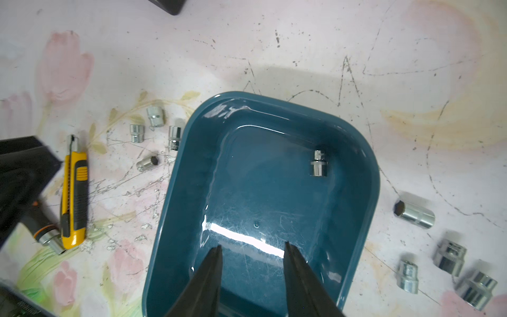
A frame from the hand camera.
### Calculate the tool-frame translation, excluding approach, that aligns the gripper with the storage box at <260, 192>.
Right by 10 mm, down by 43 mm

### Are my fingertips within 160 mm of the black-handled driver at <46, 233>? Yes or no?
No

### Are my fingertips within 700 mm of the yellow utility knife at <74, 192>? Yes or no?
Yes

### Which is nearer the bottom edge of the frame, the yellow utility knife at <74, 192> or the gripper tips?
The gripper tips

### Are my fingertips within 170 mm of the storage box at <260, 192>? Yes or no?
Yes

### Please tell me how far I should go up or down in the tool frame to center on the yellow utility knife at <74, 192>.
Down by 73 mm

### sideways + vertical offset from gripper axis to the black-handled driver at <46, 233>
Left by 315 mm, down by 134 mm

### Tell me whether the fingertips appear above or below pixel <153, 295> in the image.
Above

